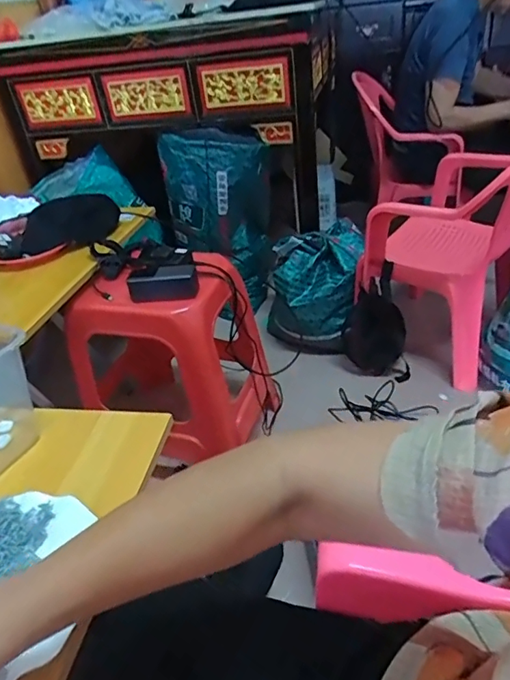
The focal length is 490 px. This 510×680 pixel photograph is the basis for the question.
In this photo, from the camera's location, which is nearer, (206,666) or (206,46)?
(206,666)

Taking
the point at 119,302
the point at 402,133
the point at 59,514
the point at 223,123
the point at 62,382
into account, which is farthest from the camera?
the point at 402,133

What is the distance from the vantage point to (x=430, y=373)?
1.293m

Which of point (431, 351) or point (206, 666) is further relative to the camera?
point (431, 351)

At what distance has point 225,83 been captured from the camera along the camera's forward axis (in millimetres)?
1238

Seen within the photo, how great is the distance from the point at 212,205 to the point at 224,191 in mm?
56

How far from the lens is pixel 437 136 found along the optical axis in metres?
1.412

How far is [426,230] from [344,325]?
0.380 m

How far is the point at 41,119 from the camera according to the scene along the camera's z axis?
1.341 metres

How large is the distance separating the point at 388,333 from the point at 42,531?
102.9 cm

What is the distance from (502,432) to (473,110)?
1.382m

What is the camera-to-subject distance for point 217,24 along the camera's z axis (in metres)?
1.146

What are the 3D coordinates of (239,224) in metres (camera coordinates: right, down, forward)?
(-0.046, -0.343, 1.459)

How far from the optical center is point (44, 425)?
62.3 cm

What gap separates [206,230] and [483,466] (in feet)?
4.223

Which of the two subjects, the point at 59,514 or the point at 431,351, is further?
the point at 431,351

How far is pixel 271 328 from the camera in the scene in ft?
4.787

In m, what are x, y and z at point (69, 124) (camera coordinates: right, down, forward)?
(-0.509, -0.592, 1.350)

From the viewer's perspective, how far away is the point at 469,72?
140.0cm

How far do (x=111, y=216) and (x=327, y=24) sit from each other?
0.819 m

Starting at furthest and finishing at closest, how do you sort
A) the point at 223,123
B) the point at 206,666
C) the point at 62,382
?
the point at 223,123, the point at 62,382, the point at 206,666

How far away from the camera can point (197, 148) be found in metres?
1.303

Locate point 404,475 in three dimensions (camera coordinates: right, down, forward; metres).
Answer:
(0.075, 0.068, 0.246)
